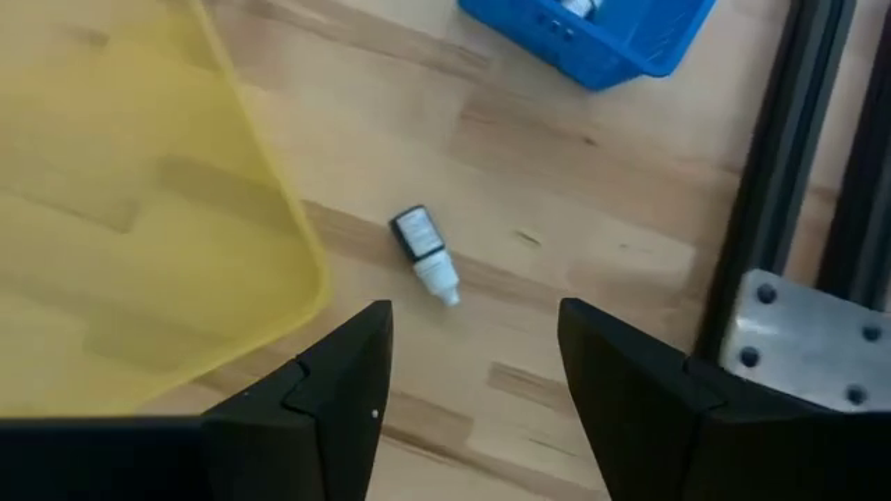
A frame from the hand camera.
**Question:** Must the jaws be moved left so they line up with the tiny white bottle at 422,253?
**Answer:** yes

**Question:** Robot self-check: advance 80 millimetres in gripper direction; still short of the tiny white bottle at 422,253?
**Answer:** yes

